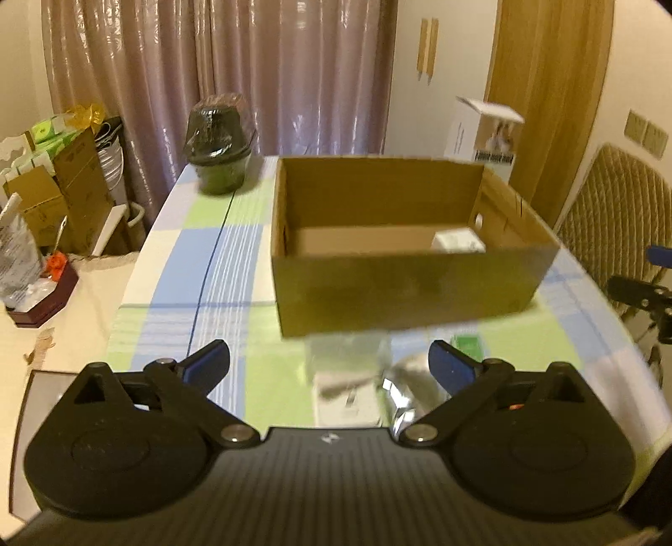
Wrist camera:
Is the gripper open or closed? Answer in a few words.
It is open.
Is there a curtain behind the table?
Yes, there is a shiny curtain behind the table.
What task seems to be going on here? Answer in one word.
Packing
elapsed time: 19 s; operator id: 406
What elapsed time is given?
The elapsed time given is 19 s.
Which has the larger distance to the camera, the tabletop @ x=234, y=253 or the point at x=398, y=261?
tabletop @ x=234, y=253
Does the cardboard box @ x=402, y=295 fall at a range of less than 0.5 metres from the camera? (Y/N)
Y
